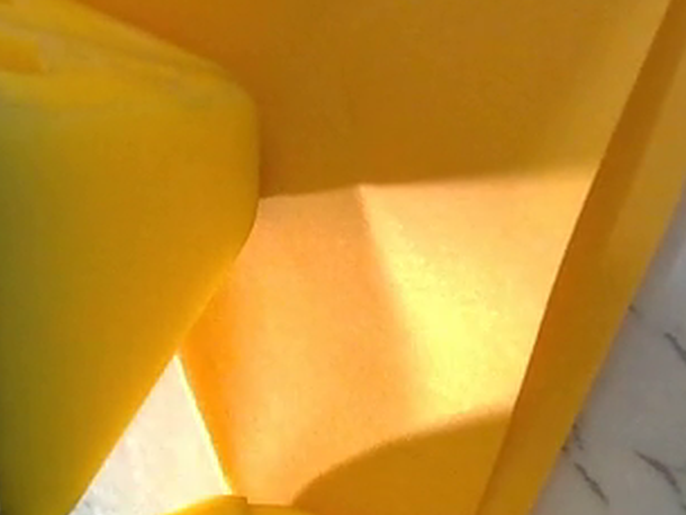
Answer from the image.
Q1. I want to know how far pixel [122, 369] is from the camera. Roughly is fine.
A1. 7 cm.

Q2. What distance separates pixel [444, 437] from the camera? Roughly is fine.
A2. 8 cm.

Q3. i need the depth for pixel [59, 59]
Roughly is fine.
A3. 7 cm.

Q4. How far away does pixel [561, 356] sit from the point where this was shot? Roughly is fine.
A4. 8 cm.

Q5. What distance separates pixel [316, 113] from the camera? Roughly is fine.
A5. 8 cm.

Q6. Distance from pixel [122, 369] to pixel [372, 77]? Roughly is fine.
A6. 3 cm.

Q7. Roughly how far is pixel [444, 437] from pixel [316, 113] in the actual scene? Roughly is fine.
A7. 3 cm.

